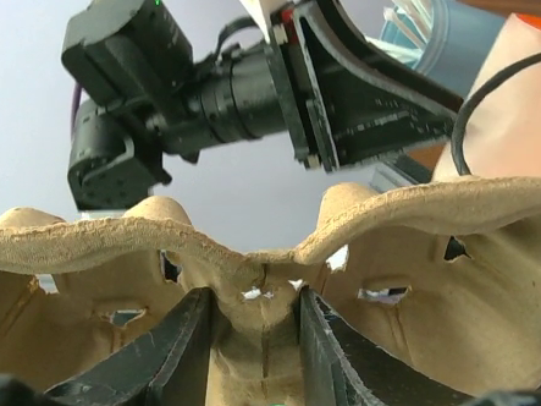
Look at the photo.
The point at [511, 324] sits 15.9 cm from the camera.
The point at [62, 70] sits 67.7 cm from the camera.
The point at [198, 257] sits 12.6 cm from the camera.
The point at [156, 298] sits 15.8 cm from the camera.
